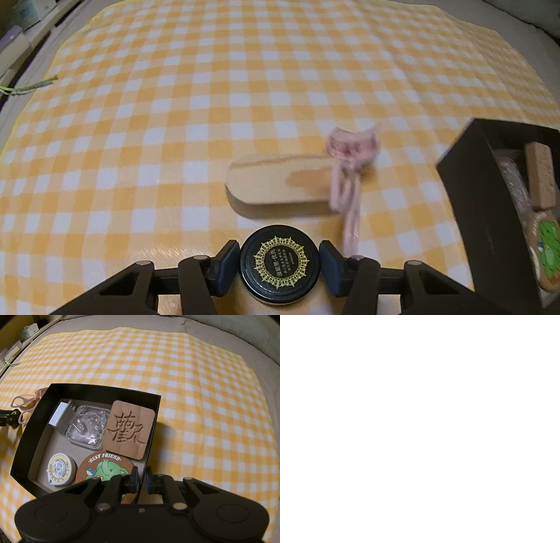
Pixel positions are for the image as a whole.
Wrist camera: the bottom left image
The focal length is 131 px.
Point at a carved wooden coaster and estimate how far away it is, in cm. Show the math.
Position in the image: (128, 429)
Edges: (120, 454), (135, 404)
Size in the image = sqrt((135 - 120)**2 + (454 - 404)**2) = 52 px
True size ~ 7.4 cm
Distance from the camera = focal length * true size / size in the image = 131 * 7.4 / 52 = 18.6 cm
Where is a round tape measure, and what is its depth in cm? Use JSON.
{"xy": [59, 469], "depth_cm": 16.9}
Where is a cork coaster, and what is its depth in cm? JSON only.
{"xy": [104, 465], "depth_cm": 18.4}
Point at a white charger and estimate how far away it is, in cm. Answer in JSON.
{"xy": [59, 416], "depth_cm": 18.6}
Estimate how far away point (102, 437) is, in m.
0.198
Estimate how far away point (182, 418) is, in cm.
22.6
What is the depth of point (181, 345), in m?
0.321
